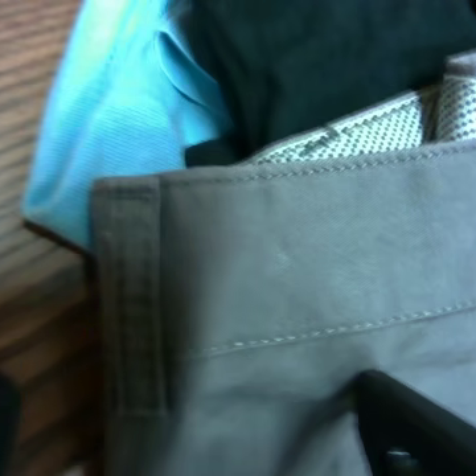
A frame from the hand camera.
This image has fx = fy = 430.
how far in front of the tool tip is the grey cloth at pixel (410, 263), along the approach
Roughly 8 mm.

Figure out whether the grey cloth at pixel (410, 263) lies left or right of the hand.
Right.

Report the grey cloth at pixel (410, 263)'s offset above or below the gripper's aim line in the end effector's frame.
28 mm up.

